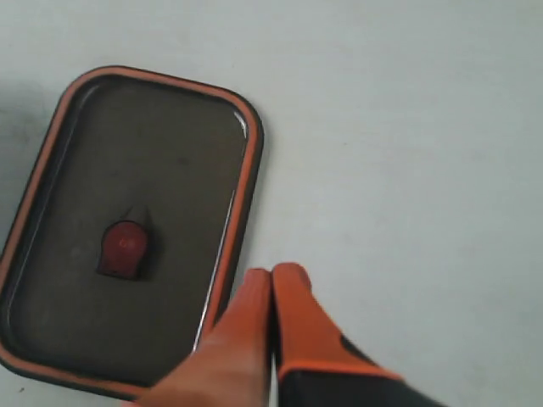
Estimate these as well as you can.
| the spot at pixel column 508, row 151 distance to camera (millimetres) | 331 |
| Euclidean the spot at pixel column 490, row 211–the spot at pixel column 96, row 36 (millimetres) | 338 |
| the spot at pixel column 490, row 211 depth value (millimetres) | 319 |
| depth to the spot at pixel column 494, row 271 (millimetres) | 308 |
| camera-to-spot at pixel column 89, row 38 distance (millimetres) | 339 |
